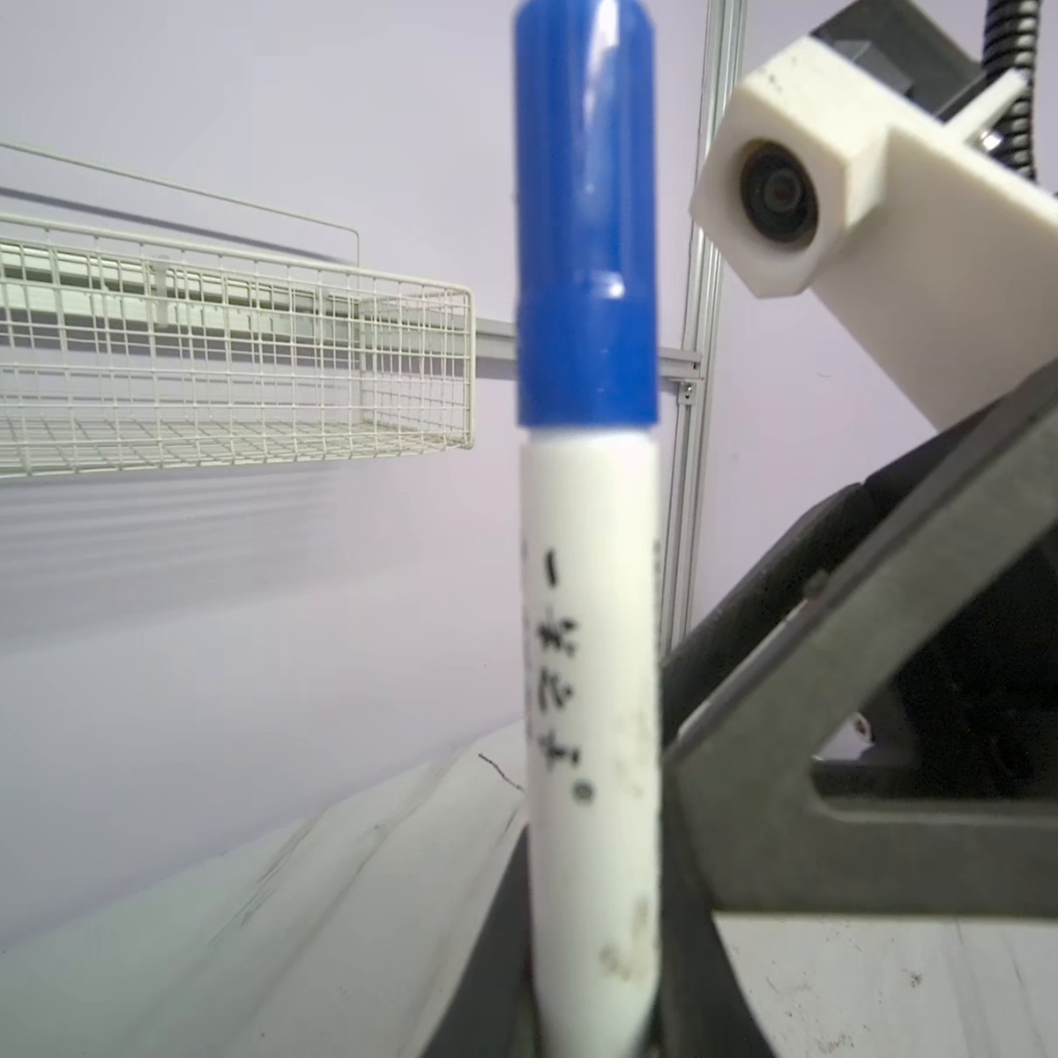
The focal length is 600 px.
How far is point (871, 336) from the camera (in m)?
0.116
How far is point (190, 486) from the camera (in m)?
0.397
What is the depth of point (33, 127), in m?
0.310
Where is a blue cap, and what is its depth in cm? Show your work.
Location: (580, 41)
Edge pixels: (517, 213), (654, 212)
Span in the image = √((654 − 517)² + (213 − 212)²) = 137 px
Real span ≈ 1.2 cm
Distance from the camera = focal length × real span / span in the image = 600 × 1.2 / 137 = 5.3 cm
